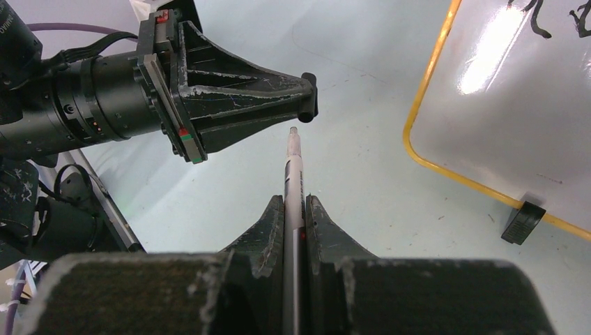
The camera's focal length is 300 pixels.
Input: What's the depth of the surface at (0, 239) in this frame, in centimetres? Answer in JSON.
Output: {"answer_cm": 24.2}
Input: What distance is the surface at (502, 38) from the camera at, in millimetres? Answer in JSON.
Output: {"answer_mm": 196}
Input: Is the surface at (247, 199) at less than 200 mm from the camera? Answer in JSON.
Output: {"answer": false}
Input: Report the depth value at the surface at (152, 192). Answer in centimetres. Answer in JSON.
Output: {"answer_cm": 35.9}
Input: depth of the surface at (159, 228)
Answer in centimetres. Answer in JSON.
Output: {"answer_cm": 33.4}
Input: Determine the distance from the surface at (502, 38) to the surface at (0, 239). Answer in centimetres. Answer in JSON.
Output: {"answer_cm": 40.6}
